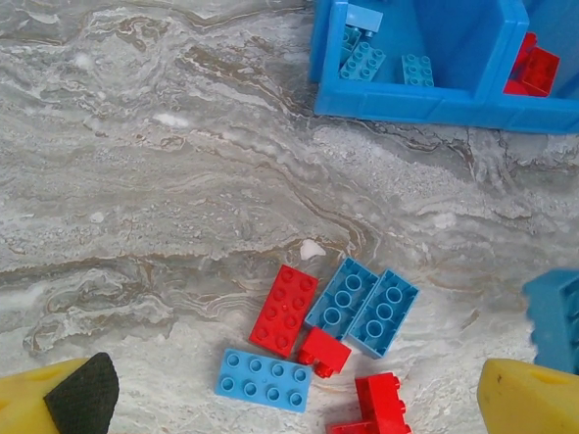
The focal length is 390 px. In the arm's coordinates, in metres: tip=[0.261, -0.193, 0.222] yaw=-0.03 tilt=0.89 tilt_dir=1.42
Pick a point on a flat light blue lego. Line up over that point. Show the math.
Flat light blue lego: pixel (263, 379)
Going straight down, the gripper lands at: (252, 401)
Gap right in the image ≈ 0.007 m
Gap up in the image ≈ 0.013 m
Image right, in the arm's axes = (cos(yaw), sin(yaw)) = (cos(-0.03), sin(-0.03)) = (1.000, -0.030)
Image up, in the arm's axes = (-sin(yaw), cos(yaw)) = (0.030, 1.000)
Move = gap right × image right + gap up × image up = 0.007 × (1.000, -0.030) + 0.013 × (0.030, 1.000) = (0.007, 0.013) m
Goal = tip + move = (0.261, -0.193) + (0.007, 0.013) = (0.268, -0.180) m
Distance to move = √(0.007² + 0.013²) = 0.015 m
Lined up to begin with (within 0.02 m)? 0.015 < 0.02, so yes
